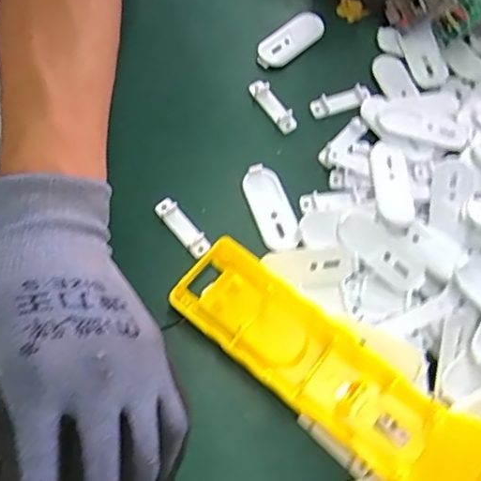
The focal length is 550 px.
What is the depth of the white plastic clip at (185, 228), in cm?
28.9
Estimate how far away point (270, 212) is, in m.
0.29
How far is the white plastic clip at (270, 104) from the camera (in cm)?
32.0
